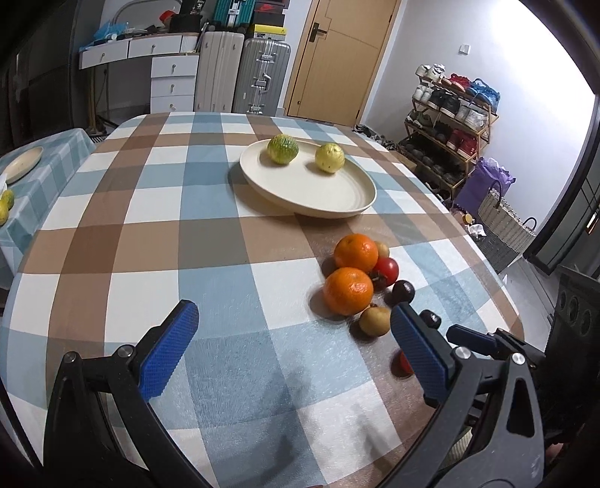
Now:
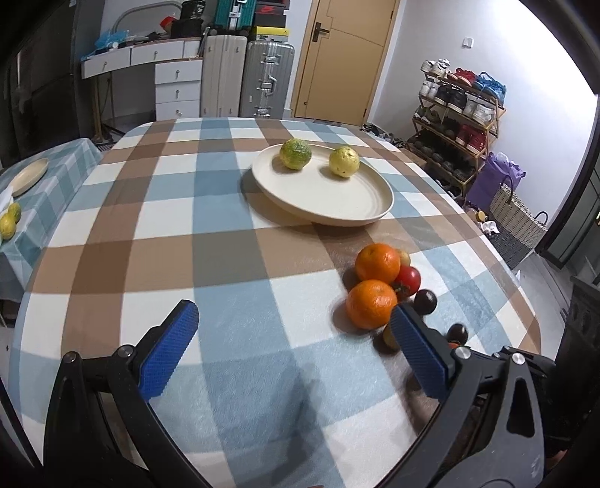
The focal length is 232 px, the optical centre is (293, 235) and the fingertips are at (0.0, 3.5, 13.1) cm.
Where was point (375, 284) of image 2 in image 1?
[351, 271]
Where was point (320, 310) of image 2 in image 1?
[298, 295]
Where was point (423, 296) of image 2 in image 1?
[401, 287]
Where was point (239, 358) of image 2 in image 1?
[217, 337]
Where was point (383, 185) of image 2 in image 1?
[367, 182]
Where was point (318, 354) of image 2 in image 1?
[295, 337]
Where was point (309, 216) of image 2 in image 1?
[293, 207]
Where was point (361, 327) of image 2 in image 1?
[337, 313]
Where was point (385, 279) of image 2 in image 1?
[362, 267]
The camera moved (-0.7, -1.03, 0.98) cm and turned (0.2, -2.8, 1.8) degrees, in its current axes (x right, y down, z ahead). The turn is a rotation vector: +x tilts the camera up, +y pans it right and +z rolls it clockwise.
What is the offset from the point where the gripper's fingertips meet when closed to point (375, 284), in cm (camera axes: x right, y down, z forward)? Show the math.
Same point in image 1: (351, 271)
Lens distortion: too large to triangulate
Depth ≈ 17.2 cm
Right of the camera ≈ 6.5 cm
Down from the camera ≈ 3.9 cm
Offset = (right, down, depth) − fingertips = (6.5, 3.9, 17.2) − (0.0, 3.5, 13.1) = (6.5, 0.4, 4.1) cm
Between the fingers? no
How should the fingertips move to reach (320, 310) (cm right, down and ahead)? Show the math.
Same point in image 1: (298, 295)
Lens distortion: too large to triangulate
Depth ≈ 18.5 cm
Right of the camera ≈ 2.2 cm
Down from the camera ≈ 6.2 cm
Offset = (right, down, depth) − fingertips = (2.2, 6.2, 18.5) − (0.0, 3.5, 13.1) = (2.2, 2.7, 5.4) cm
Between the fingers? no
